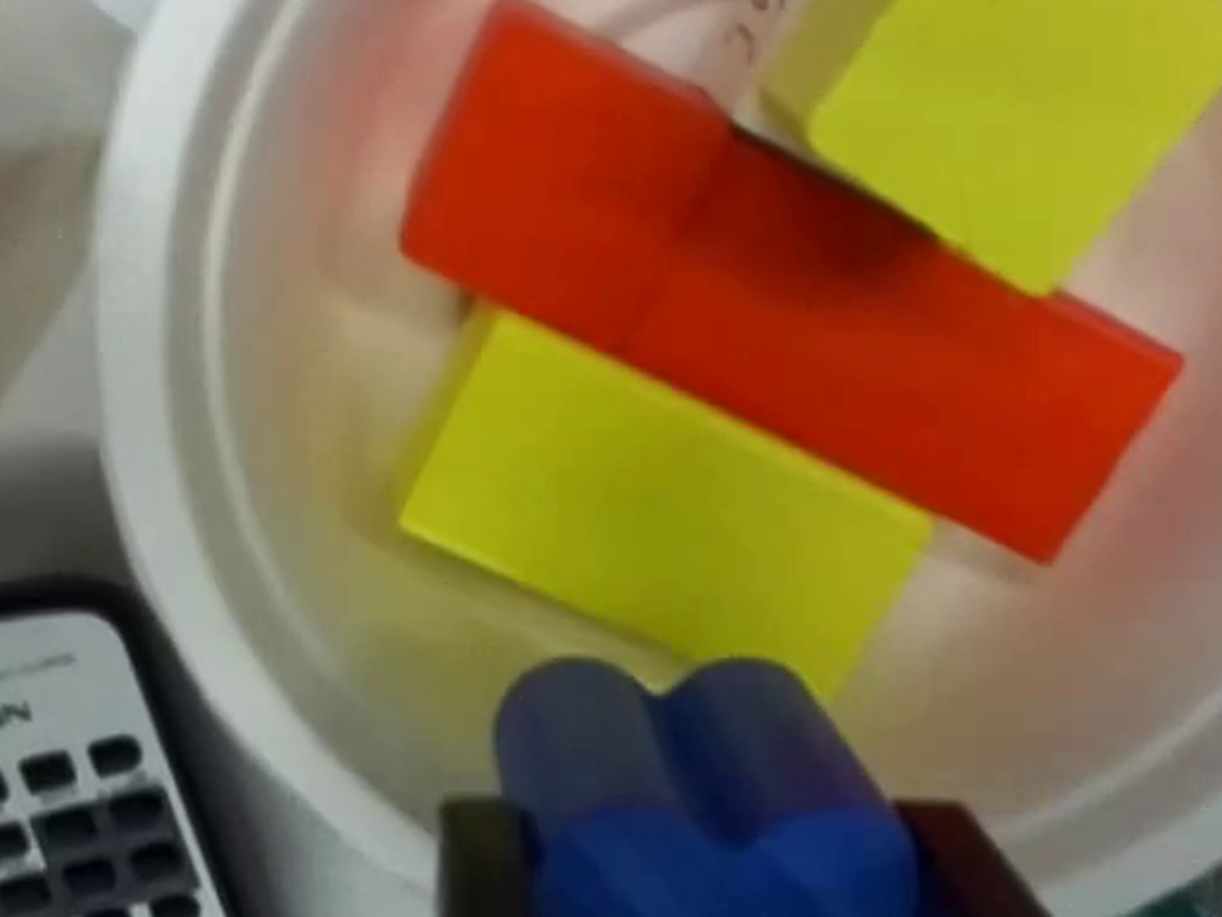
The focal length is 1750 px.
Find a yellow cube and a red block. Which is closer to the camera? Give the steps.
Yellow cube: at (1018, 51), depth ≈ 16.0 cm
Red block: at (584, 139), depth ≈ 19.3 cm
Depths: 16.0 < 19.3
Closer: yellow cube
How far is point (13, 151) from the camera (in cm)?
14.7
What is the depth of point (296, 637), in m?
0.207
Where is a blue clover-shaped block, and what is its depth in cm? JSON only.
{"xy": [720, 837], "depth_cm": 15.9}
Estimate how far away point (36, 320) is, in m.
0.226
